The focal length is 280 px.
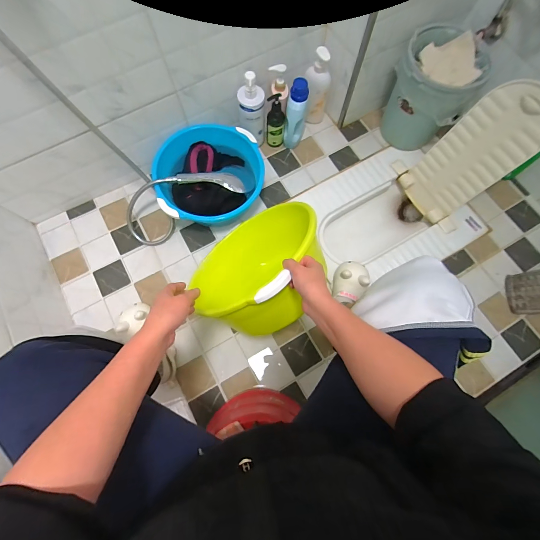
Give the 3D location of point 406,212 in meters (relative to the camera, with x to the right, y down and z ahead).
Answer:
(0.552, -0.231, 1.146)

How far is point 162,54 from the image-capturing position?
71.0cm

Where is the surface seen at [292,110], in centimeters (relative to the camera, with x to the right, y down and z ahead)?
(7.4, -51.8, 92.6)

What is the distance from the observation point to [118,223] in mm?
951

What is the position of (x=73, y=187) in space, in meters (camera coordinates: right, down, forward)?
(-0.621, -0.263, 0.900)

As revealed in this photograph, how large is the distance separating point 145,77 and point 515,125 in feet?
3.29

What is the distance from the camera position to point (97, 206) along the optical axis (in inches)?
37.75

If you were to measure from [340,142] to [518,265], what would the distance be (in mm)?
740

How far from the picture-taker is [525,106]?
0.76 m

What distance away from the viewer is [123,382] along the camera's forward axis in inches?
13.13

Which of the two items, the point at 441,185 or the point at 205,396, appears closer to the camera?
the point at 205,396

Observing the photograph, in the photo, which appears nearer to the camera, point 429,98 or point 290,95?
point 429,98

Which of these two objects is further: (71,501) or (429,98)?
(429,98)

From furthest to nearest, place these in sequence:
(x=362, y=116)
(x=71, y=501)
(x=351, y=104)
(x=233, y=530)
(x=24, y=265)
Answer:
(x=362, y=116)
(x=351, y=104)
(x=24, y=265)
(x=71, y=501)
(x=233, y=530)

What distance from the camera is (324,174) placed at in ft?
3.39

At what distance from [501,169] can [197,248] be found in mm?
959

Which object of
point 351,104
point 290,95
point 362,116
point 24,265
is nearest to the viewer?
point 24,265

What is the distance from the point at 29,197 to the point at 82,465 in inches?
35.25

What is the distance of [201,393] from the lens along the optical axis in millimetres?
806

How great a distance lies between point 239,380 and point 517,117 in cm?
106.3

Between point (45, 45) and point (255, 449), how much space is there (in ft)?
2.70

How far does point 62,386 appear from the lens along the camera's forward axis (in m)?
0.38

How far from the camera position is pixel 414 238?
0.98 m
